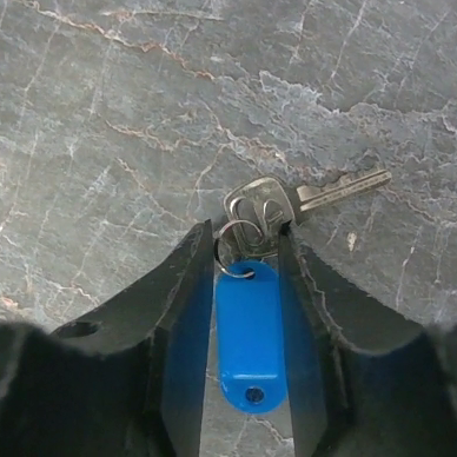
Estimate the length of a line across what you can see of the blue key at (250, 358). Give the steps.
Actual size ≈ 4.7 cm
Endpoints: (243, 262), (255, 412)
Size in the image = √((255 − 243)² + (412 − 262)²) = 150 px
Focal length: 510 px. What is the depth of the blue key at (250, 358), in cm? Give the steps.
Distance from the camera = focal length × actual size ÷ size in the image = 510 × 4.7 ÷ 150 = 16.0 cm
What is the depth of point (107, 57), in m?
0.15
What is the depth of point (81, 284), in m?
0.16
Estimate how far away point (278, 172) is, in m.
0.16
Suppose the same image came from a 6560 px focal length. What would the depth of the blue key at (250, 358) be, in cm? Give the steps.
Distance from the camera = focal length × actual size ÷ size in the image = 6560 × 4.7 ÷ 150 = 205.5 cm
